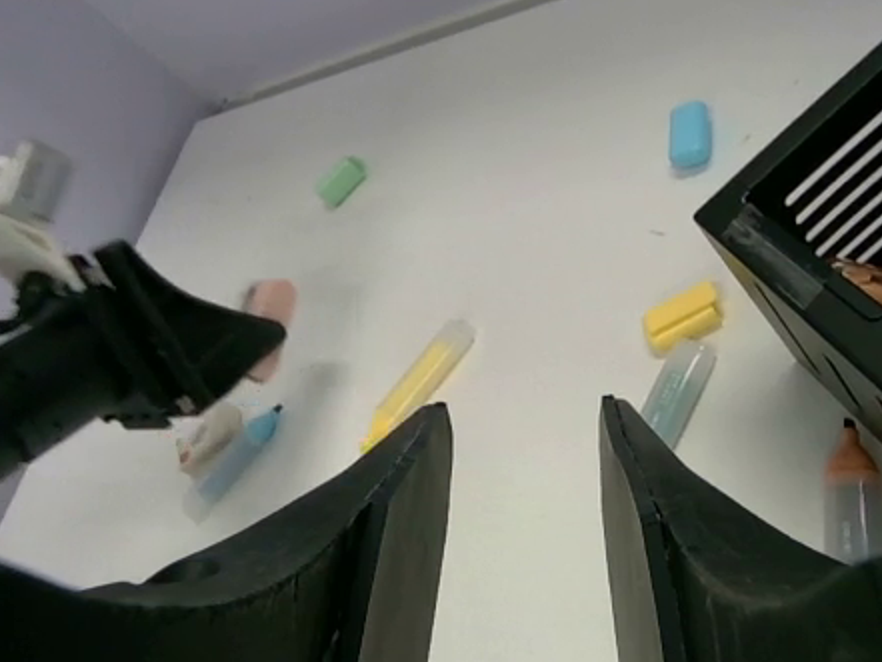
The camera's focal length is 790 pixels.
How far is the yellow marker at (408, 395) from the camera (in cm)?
49.6
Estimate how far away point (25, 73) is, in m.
0.783
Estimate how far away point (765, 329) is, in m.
0.395
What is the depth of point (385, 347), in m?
0.545
